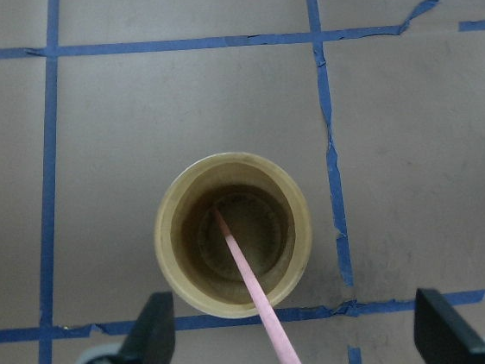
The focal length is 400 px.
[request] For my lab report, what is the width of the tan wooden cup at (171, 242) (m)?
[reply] 0.081 m.
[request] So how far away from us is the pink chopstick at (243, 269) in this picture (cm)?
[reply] 22.3 cm.
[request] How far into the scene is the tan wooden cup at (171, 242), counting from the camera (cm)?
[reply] 21.3 cm.
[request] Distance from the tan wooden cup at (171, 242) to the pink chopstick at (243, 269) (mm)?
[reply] 43 mm.
